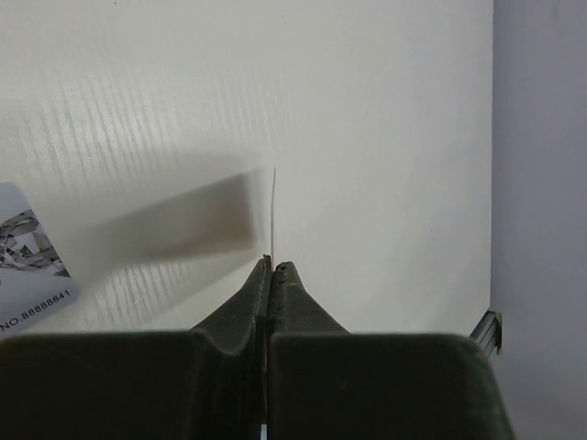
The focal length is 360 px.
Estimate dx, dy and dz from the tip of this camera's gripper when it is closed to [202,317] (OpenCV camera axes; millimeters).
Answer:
(-45, 32, 47)

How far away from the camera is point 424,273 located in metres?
0.413

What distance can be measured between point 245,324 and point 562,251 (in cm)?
64.4

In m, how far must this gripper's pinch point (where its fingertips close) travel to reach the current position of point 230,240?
0.066

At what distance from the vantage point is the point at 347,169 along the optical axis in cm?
28.3

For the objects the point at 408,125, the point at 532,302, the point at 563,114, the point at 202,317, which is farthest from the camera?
the point at 532,302

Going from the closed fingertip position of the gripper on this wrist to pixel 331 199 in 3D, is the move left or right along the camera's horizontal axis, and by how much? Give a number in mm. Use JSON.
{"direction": "right", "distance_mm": 33}

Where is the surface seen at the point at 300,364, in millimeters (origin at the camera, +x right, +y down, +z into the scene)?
(0, 12, 32)

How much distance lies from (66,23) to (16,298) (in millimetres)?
107

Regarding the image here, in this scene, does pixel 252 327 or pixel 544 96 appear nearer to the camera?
pixel 252 327

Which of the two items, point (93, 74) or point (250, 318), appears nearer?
point (250, 318)

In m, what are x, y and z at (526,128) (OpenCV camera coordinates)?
(0.353, -0.146, 0.543)

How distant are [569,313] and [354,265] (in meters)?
0.496

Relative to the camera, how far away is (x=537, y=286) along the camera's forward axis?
597 mm

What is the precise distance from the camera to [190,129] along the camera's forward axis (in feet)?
0.593

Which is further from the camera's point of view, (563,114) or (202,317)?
(563,114)

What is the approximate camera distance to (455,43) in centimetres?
42.1

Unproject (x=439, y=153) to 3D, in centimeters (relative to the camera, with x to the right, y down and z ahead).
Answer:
(16.8, -8.3, 41.6)

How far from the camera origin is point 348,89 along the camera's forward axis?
0.276 metres

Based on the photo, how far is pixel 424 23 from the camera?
0.358m

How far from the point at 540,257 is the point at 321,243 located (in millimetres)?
497

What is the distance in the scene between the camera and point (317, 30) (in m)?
0.243

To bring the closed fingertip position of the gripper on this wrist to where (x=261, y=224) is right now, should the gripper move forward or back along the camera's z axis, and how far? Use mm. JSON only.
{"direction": "forward", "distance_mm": 73}

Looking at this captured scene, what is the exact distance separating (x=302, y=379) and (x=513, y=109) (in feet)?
2.112

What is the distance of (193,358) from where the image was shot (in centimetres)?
3.8

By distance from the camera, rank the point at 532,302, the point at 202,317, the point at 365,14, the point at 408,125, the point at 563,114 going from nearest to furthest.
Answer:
the point at 202,317, the point at 365,14, the point at 408,125, the point at 563,114, the point at 532,302

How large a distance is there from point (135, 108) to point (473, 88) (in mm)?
470
